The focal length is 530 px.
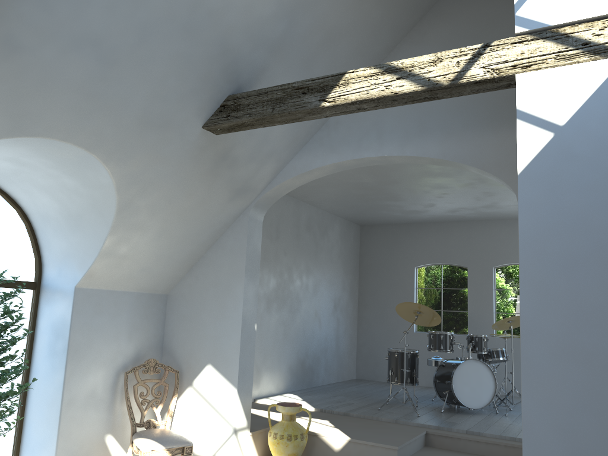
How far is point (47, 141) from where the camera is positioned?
3.54m

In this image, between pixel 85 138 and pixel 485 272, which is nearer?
pixel 85 138

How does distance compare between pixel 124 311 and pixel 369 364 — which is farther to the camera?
pixel 369 364

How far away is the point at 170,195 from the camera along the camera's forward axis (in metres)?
4.58

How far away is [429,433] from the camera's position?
5735mm

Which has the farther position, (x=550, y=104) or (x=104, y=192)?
(x=104, y=192)

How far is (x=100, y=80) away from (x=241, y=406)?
130 inches

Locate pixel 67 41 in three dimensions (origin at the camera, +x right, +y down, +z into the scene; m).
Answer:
(-1.38, -1.08, 3.07)

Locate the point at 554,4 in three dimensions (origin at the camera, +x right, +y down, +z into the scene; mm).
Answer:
(1422, -1267, 2985)

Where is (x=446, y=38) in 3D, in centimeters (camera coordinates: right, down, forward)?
(125, -167, 464)

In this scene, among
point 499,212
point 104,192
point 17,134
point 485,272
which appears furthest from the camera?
point 485,272

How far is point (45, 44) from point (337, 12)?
217 centimetres

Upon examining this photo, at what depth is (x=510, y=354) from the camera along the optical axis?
28.6 ft

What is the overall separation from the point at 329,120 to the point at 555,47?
243cm

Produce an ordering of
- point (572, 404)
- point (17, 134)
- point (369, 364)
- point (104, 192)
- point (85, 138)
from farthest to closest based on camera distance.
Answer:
1. point (369, 364)
2. point (104, 192)
3. point (85, 138)
4. point (17, 134)
5. point (572, 404)

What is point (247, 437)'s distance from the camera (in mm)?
5224

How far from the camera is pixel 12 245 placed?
15.8 feet

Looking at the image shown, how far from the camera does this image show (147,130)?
391 cm

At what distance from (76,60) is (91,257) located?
201cm

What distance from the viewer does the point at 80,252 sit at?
4724 millimetres

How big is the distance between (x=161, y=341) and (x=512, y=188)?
3827 millimetres

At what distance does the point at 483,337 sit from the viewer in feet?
23.4

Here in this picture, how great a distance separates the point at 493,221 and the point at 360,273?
8.74 feet
